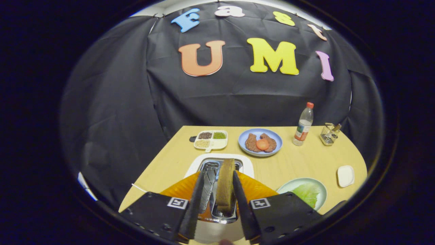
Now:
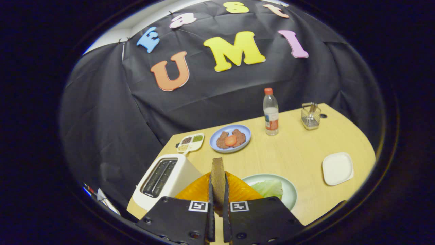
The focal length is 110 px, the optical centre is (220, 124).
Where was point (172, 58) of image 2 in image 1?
[207, 43]
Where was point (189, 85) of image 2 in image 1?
[217, 76]
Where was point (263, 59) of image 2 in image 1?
[297, 72]
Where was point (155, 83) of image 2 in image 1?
[179, 65]
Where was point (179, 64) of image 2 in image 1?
[213, 52]
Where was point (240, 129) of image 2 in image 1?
[268, 134]
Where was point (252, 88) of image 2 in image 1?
[279, 97]
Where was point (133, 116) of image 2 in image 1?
[140, 95]
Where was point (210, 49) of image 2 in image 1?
[252, 47]
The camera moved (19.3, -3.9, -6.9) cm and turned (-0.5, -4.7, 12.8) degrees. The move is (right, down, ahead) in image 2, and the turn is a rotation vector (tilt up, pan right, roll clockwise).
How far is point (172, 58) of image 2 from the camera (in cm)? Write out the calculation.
Match in image 1: (207, 43)
Lens distortion: too large to triangulate
Depth by eye ≈ 63.1 cm
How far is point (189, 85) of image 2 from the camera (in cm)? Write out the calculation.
Match in image 1: (217, 76)
Lens distortion: too large to triangulate
Depth by eye ≈ 73.4 cm
